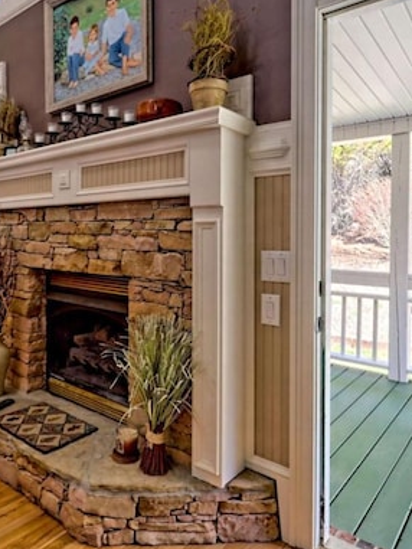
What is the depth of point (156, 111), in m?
2.021
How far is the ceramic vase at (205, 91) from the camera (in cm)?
183.8
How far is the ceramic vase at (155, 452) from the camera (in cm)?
190.9
